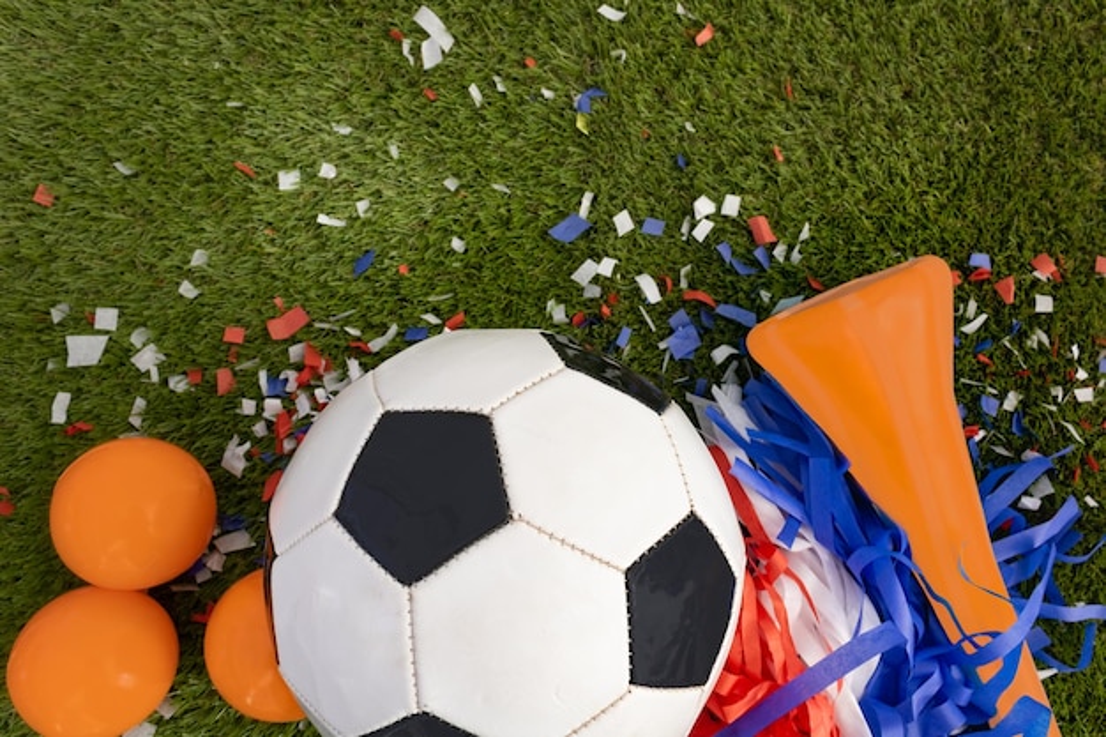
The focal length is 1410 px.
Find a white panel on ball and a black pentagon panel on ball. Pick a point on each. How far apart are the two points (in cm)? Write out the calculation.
White panel on ball: at (590, 467), depth ~ 57.2 cm
Black pentagon panel on ball: at (424, 490), depth ~ 56.3 cm
Difference across the image ~ 6.7 cm
Depth difference = 57.2 - 56.3 = 0.9 cm
Straight-line distance = sqrt(difference across the image**2 + depth difference**2) = sqrt(6.7**2 + 0.9**2) = 6.8 cm
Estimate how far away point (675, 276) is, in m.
0.807
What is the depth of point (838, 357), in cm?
74.1
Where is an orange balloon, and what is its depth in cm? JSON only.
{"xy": [133, 513], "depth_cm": 66.9}
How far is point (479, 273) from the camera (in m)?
0.799
